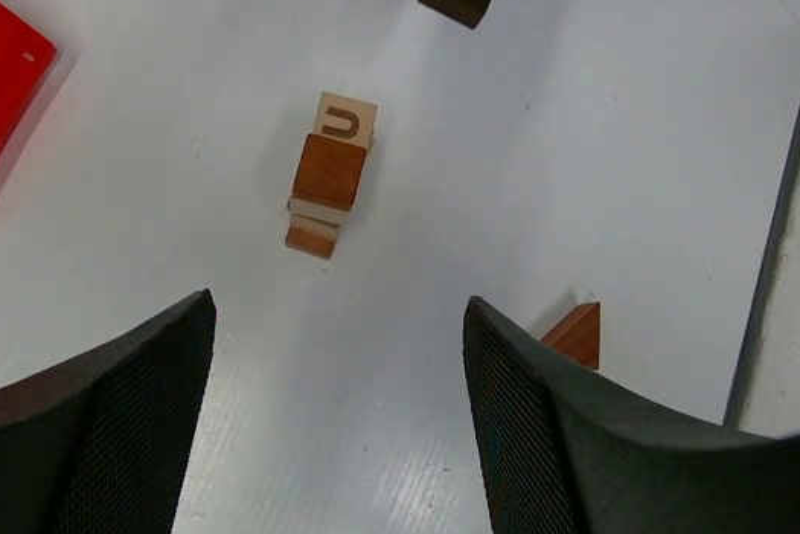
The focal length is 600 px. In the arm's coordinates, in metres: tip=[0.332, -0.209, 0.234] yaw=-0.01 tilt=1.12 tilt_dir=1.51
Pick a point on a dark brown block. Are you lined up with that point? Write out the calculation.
Dark brown block: at (332, 164)
Going straight down, the gripper lands at: (315, 349)
Gap right in the image ≈ 0.004 m
Gap up in the image ≈ 0.082 m
Image right, in the arm's axes = (cos(yaw), sin(yaw)) = (cos(-0.01), sin(-0.01)) = (1.000, -0.010)
Image up, in the arm's axes = (-sin(yaw), cos(yaw)) = (0.010, 1.000)
Move = gap right × image right + gap up × image up = 0.004 × (1.000, -0.010) + 0.082 × (0.010, 1.000) = (0.005, 0.082) m
Target = tip + move = (0.332, -0.209) + (0.005, 0.082) = (0.337, -0.127) m
Distance to move = √(0.005² + 0.082²) = 0.082 m
Lined up (within 0.02 m)? 0.082 ≥ 0.02, so no
